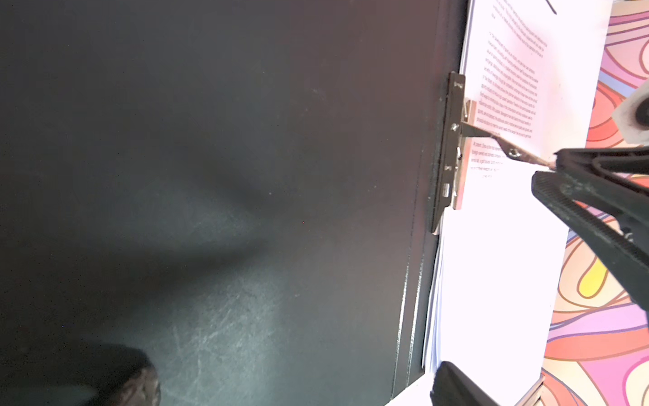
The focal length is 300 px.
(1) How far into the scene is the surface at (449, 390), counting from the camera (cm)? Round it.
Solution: 8 centimetres.
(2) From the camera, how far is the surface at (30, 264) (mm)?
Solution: It's about 65 millimetres away.
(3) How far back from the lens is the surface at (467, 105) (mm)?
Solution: The surface at (467, 105) sits about 225 millimetres away.
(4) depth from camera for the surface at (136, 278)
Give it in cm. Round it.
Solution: It's about 8 centimetres away.
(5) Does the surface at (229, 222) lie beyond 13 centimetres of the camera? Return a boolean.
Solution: false
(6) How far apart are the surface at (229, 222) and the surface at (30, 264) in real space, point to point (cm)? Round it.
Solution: About 5 centimetres, straight-line.
